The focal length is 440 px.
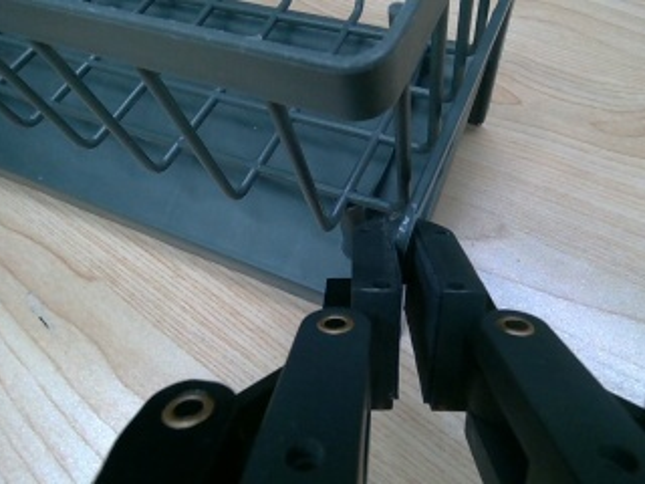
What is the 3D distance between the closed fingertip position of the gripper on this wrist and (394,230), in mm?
16

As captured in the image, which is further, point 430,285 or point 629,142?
point 629,142

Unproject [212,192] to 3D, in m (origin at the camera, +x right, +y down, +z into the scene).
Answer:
(-0.039, -0.018, 0.161)

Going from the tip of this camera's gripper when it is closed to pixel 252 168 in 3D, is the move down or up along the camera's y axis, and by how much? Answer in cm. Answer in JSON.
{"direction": "up", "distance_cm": 3.1}

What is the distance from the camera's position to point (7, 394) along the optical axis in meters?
0.156

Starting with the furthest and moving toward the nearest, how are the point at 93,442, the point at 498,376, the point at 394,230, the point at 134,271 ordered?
1. the point at 134,271
2. the point at 93,442
3. the point at 394,230
4. the point at 498,376

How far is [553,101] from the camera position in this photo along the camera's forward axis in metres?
0.169

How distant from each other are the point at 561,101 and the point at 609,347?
10.0cm

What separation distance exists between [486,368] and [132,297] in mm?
136

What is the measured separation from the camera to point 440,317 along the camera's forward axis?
0.238 ft

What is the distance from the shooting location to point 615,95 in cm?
16.5

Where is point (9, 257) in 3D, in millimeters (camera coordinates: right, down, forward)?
(-123, 6, 184)

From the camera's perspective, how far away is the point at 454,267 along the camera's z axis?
0.079 m

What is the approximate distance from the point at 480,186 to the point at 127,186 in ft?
0.438

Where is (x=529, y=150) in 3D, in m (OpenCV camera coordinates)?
(0.079, -0.035, 0.161)

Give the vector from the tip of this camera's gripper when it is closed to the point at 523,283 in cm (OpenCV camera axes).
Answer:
(4.7, 0.7, 2.7)

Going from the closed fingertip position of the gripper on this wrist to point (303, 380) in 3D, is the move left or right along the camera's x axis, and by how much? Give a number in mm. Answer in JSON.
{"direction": "left", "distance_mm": 22}

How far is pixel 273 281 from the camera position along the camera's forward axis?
0.481 feet

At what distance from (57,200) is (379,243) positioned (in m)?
0.158

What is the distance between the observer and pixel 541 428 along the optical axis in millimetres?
49

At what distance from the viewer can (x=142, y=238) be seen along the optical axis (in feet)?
0.575

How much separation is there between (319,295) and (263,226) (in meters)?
0.032

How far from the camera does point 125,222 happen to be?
17.4 cm

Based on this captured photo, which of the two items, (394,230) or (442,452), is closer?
(394,230)

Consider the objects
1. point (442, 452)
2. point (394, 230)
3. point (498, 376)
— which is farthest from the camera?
point (442, 452)

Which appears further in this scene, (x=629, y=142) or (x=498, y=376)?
(x=629, y=142)

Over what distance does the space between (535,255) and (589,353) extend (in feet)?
0.115
